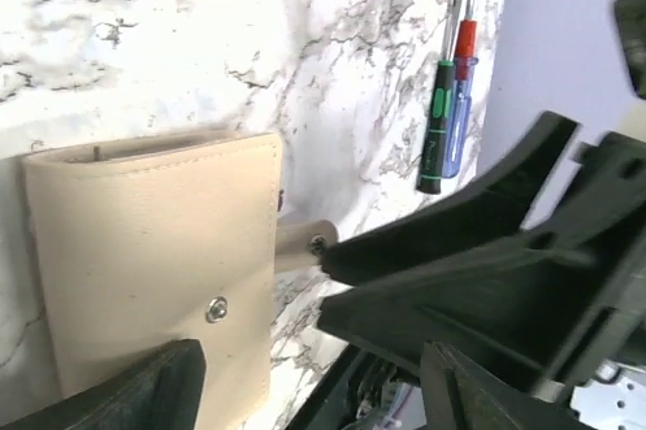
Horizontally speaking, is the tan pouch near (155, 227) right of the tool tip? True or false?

false

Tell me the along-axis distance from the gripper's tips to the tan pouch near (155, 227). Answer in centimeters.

1.1 cm

